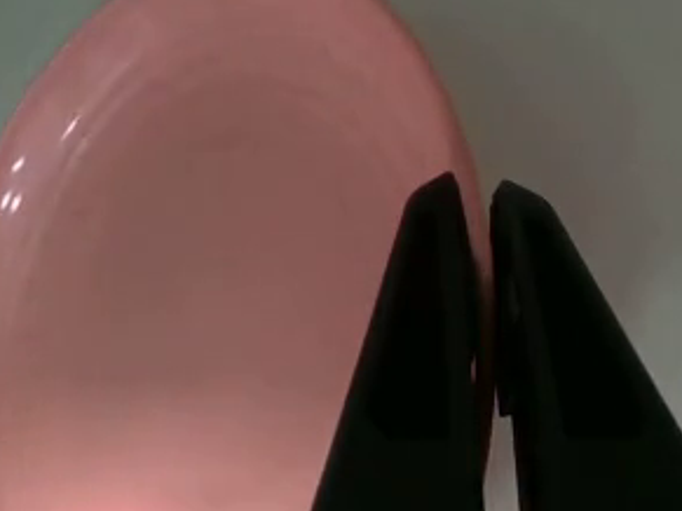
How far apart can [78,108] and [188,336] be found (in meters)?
0.06

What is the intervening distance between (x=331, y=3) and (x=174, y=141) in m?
0.05

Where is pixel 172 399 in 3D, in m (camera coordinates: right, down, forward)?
(-0.036, 0.031, 0.175)

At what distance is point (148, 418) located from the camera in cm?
17.7

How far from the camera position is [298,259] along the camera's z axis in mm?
160

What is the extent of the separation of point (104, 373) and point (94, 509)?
0.03 metres

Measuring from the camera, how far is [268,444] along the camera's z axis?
16.1cm

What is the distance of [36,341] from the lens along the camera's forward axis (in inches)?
7.62

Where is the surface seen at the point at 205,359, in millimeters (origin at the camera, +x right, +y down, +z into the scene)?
(-29, 23, 172)

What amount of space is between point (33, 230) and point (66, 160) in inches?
0.76

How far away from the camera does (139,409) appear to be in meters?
0.18

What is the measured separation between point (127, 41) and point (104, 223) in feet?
0.14

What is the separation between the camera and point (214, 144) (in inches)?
6.78

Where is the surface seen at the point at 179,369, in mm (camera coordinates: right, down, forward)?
(-35, 25, 175)

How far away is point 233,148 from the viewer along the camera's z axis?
169mm

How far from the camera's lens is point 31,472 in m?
0.19

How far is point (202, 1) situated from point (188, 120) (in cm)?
2.6

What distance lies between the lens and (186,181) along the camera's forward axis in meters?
0.18
